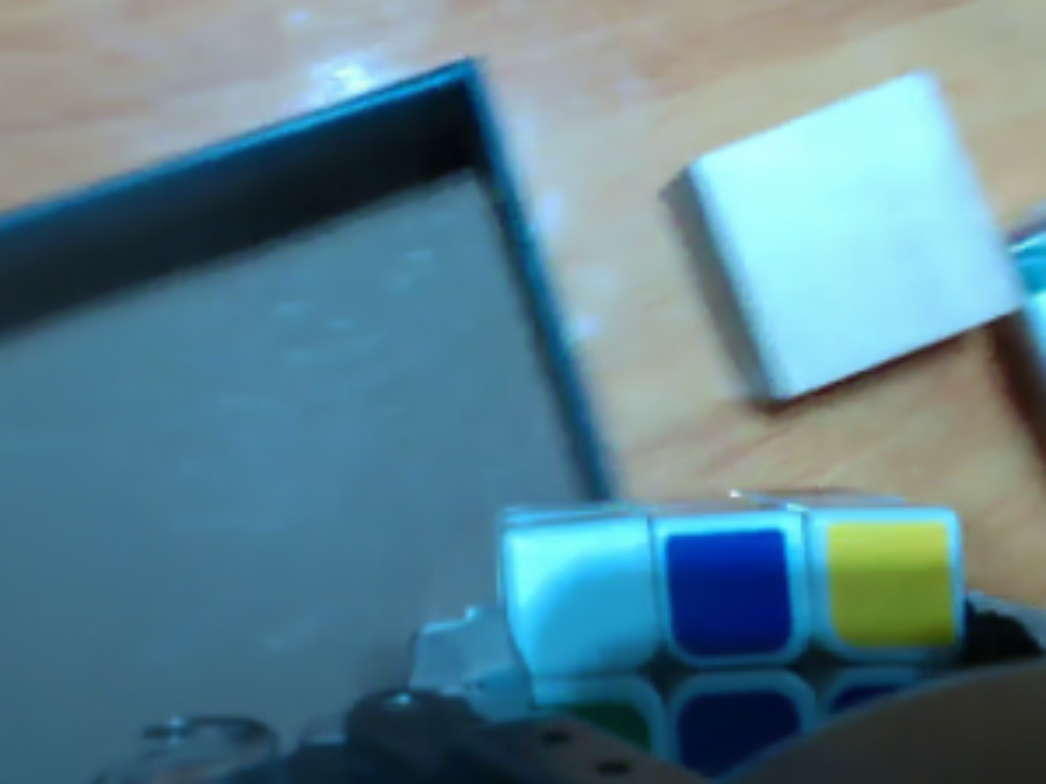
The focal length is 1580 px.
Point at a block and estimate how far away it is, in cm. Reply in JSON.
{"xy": [837, 208], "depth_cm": 30.4}
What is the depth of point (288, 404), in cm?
35.0
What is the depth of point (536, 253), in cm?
28.3
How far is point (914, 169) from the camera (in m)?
0.305
